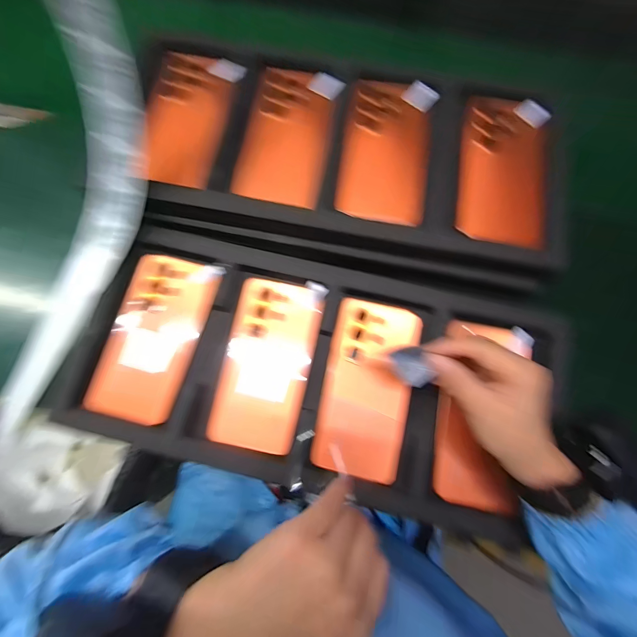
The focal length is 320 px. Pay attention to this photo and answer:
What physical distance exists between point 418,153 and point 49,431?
740 millimetres

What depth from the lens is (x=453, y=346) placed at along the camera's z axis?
0.251 metres

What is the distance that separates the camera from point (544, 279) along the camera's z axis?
30.7 cm

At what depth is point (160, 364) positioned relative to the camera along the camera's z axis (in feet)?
1.062

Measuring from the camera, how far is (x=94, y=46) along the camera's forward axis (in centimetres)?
22.7

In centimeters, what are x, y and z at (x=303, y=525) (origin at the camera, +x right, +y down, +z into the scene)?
(-0.9, 12.5, 19.1)

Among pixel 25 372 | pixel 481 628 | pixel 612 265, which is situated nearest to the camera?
pixel 481 628

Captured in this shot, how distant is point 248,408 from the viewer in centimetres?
31.3

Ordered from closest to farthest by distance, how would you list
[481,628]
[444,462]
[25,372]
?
[481,628]
[444,462]
[25,372]

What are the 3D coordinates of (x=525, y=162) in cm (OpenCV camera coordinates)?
(21.8, -16.5, 33.3)

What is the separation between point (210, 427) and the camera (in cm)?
30.7

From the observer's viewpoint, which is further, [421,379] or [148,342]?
[148,342]

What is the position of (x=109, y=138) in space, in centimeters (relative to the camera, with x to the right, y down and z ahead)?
(-18.3, -15.7, 27.7)

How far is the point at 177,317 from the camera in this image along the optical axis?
1.114 ft

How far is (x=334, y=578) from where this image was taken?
17.4 cm

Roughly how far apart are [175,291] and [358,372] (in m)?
0.215

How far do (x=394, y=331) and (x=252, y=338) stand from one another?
0.487 feet

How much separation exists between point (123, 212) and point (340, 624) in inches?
14.37

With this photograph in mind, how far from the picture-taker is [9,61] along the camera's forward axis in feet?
1.701

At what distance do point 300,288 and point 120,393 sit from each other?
208 mm

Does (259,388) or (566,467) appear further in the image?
(259,388)

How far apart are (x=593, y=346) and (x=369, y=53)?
47.2 cm

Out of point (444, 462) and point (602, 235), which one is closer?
point (444, 462)
